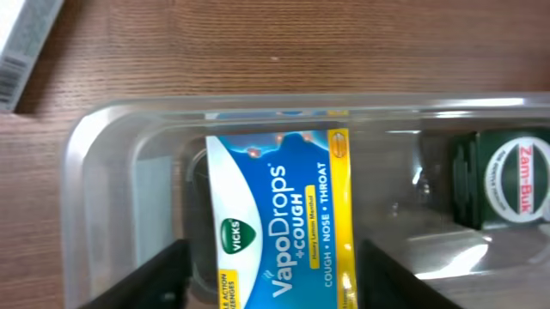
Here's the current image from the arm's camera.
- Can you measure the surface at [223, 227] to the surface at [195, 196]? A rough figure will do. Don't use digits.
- Five centimetres
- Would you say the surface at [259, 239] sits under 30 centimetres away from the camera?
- Yes
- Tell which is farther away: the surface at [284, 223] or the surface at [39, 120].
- The surface at [39, 120]
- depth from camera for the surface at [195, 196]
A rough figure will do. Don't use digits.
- Eighteen centimetres
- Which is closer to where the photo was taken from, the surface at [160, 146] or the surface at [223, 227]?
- The surface at [223, 227]
